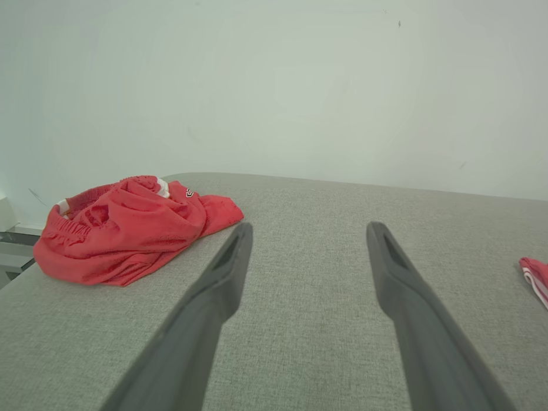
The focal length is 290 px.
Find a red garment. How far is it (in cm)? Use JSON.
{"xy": [126, 230], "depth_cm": 24.6}
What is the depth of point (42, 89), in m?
0.605
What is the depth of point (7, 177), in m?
0.718
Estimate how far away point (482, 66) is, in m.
0.514
